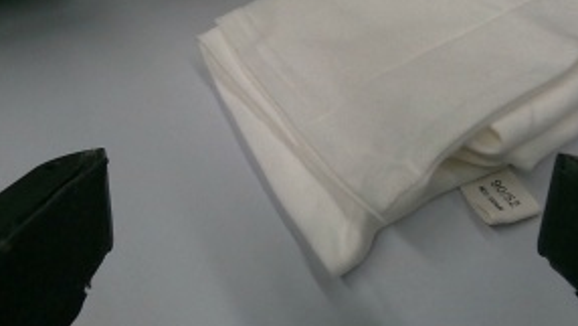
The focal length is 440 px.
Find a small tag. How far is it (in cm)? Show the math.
Position in the image: (500, 197)
Opposite edges: (476, 210), (526, 189)
Size in pixels = √((526 - 476)² + (210 - 189)²) = 54 px
Physical size ≈ 2.1 cm
Distance from the camera = focal length · physical size / size in pixels = 440 · 2.1 / 54 = 17.1 cm
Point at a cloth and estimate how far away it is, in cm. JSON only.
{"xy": [413, 73], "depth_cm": 17.7}
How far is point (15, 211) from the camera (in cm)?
6.7
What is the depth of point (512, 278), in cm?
15.1
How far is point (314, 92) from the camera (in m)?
0.190
